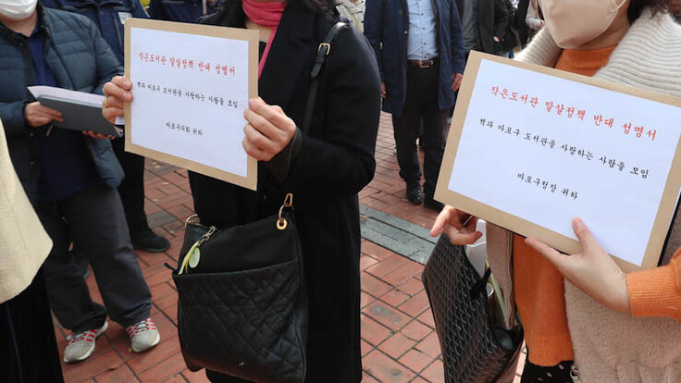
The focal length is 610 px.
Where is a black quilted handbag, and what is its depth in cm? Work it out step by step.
Location: (247, 290)
Edges: (228, 373), (339, 23)
Apparent size = √((339 - 228)² + (373 - 23)²) = 367 px
Physical size ≈ 61.5 cm
Depth = focal length × physical size / apparent size = 610 × 61.5 / 367 = 102.2 cm
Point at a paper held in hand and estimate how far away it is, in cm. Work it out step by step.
Location: (567, 157)
Edges: (452, 128), (680, 185)
Apparent size = √((680 - 452)² + (185 - 128)²) = 235 px
Physical size ≈ 29.7 cm
Depth = focal length × physical size / apparent size = 610 × 29.7 / 235 = 77.1 cm
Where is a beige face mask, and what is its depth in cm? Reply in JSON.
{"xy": [577, 3], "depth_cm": 85.9}
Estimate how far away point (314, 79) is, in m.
1.057
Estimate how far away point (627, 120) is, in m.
0.733
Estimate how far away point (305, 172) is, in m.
1.007
